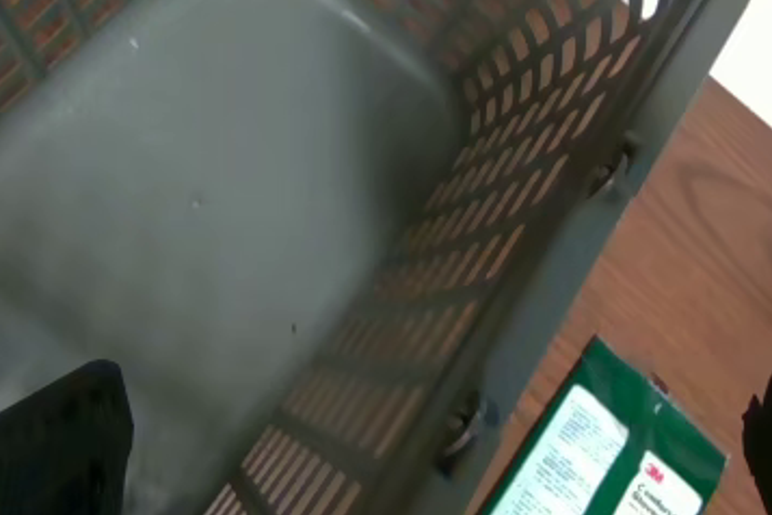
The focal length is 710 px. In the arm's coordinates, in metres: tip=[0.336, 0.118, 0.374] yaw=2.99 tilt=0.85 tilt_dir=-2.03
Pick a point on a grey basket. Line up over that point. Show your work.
Grey basket: pixel (660, 91)
Where the gripper would land: (243, 403)
Error right in the image ≈ 0.114 m
Error up in the image ≈ 0.105 m
Image right, in the arm's axes = (cos(yaw), sin(yaw)) = (cos(2.99), sin(2.99)) = (-0.989, 0.151)
Image up, in the arm's axes = (-sin(yaw), cos(yaw)) = (-0.151, -0.989)
Move = error right × image right + error up × image up = 0.114 × (-0.989, 0.151) + 0.105 × (-0.151, -0.989) = (-0.129, -0.087) m
Target = tip + move = (0.336, 0.118) + (-0.129, -0.087) = (0.207, 0.031) m
Length of the move = √((-0.129)² + (-0.087)²) = 0.156 m
Lined up before the move (within 0.02 m)? 0.156 ≥ 0.02, so no
